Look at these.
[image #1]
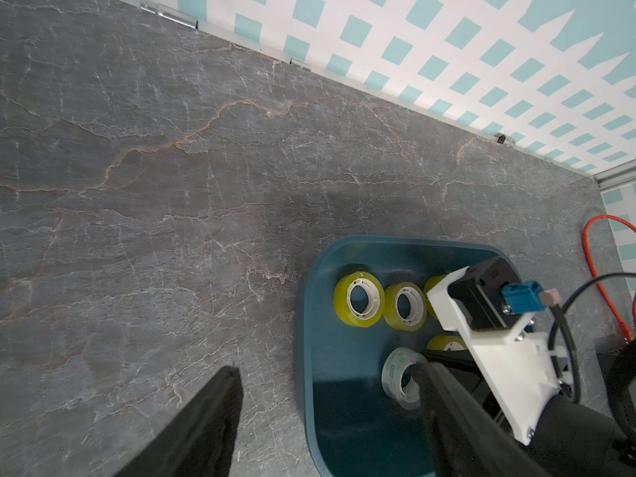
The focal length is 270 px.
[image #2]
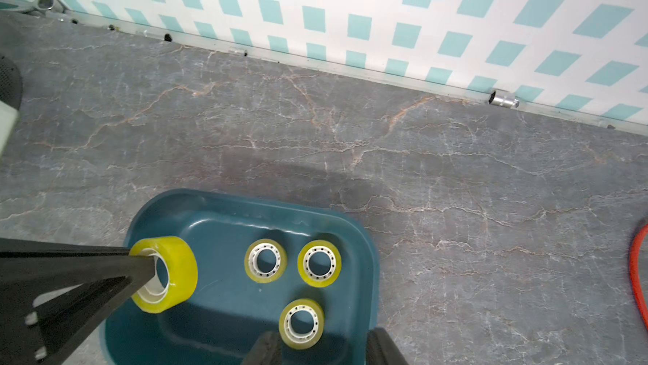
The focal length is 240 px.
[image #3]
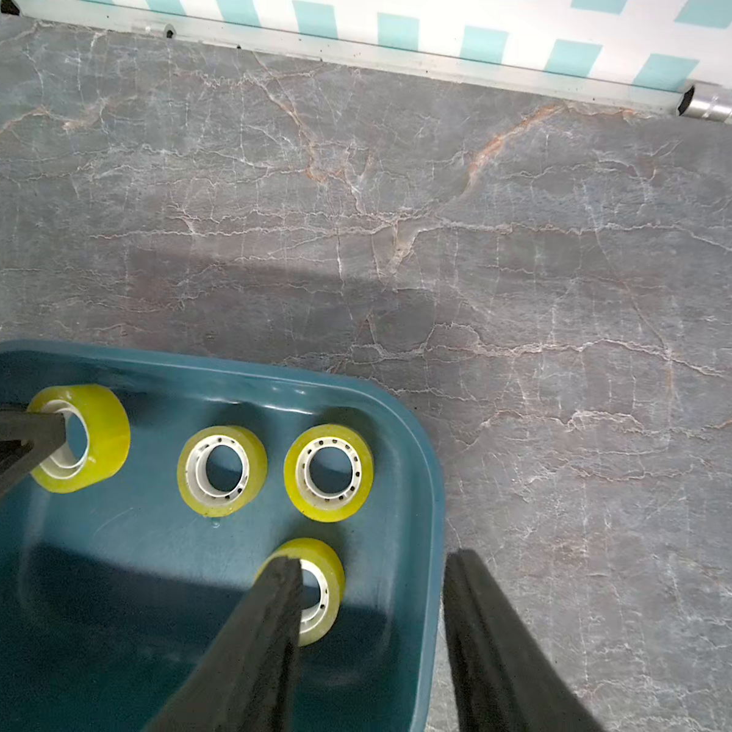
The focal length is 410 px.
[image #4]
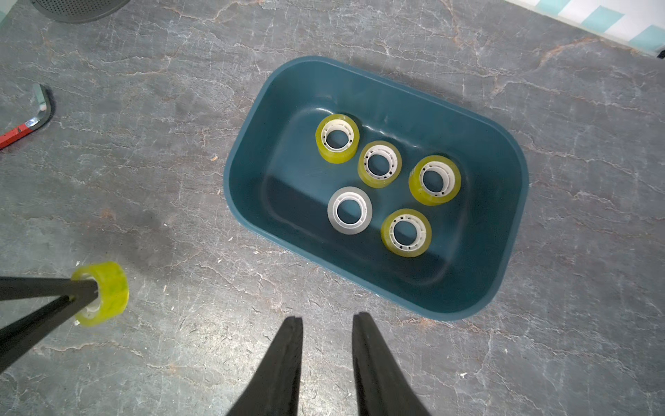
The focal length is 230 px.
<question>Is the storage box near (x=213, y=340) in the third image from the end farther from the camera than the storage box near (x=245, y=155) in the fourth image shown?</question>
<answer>yes</answer>
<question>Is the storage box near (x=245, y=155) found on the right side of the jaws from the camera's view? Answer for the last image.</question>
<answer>no</answer>
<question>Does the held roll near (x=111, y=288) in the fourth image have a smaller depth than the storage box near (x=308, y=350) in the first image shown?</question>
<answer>no</answer>
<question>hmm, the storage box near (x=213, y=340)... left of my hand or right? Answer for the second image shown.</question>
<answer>left</answer>
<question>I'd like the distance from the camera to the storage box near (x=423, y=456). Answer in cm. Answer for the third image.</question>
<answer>17.3 centimeters</answer>
